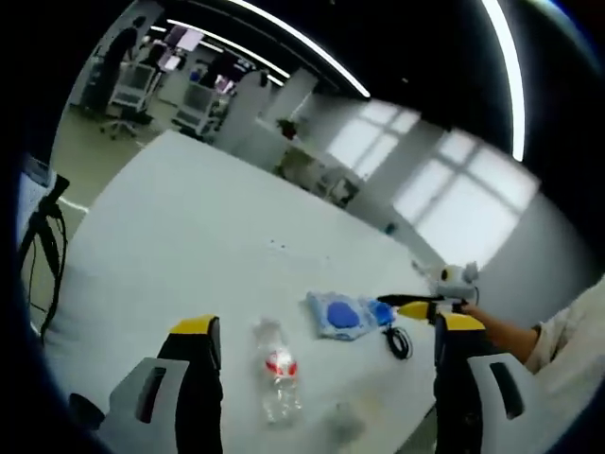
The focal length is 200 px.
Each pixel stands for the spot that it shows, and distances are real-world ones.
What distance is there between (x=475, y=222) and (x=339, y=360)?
256.2cm

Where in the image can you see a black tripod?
[48,247]

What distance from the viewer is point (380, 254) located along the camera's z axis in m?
1.158

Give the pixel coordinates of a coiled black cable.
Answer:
(397, 341)

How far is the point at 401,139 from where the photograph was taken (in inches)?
121.68

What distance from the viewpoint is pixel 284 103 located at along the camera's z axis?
4.694 m

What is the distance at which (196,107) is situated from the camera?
1.594m

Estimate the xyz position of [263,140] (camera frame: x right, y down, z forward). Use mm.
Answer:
(-391, -610, 1182)

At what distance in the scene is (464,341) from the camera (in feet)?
0.224

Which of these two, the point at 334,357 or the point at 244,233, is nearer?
the point at 334,357

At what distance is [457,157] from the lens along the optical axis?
232.9 centimetres

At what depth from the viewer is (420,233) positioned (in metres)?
2.549

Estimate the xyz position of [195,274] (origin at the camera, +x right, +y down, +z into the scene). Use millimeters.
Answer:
(-226, 73, 300)

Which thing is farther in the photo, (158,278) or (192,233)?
(192,233)

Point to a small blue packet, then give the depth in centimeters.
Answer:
(382,312), 58.7 centimeters

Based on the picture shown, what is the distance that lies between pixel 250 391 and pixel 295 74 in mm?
6049

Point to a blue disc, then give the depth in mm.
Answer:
(338, 315), 460 mm

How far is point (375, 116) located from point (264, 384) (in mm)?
4484

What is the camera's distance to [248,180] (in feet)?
2.505

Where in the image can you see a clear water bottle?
[277, 378]

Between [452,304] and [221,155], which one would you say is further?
[221,155]

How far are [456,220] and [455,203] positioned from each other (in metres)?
0.242

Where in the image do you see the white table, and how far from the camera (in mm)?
[189, 236], 352 mm
